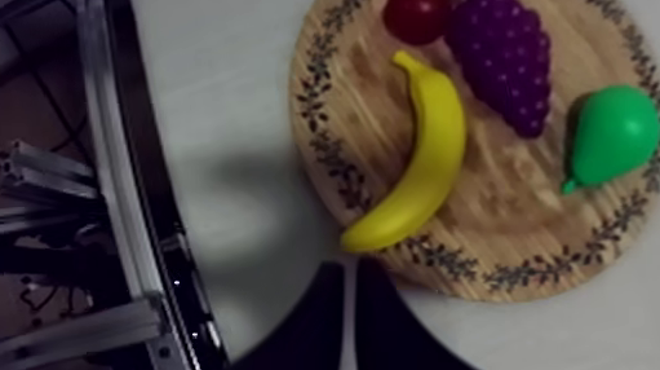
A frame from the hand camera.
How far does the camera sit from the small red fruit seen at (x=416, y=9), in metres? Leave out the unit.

0.329

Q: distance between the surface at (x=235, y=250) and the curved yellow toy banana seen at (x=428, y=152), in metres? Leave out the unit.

0.144

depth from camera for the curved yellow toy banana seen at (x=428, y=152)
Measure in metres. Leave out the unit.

0.310

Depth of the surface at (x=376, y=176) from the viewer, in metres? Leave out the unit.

0.337

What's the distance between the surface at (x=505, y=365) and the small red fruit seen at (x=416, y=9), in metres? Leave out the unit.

0.257

